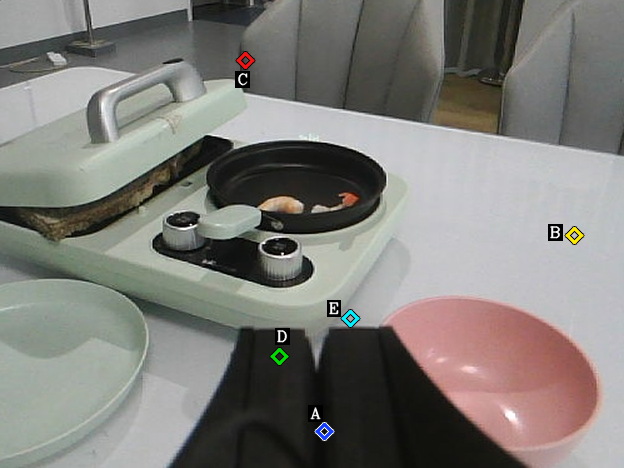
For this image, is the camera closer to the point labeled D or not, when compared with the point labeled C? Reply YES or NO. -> YES
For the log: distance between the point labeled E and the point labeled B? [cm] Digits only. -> 28.6
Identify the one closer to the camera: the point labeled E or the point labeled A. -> point labeled A
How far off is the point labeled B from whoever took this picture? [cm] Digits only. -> 64.4
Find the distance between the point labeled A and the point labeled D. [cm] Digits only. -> 1.8
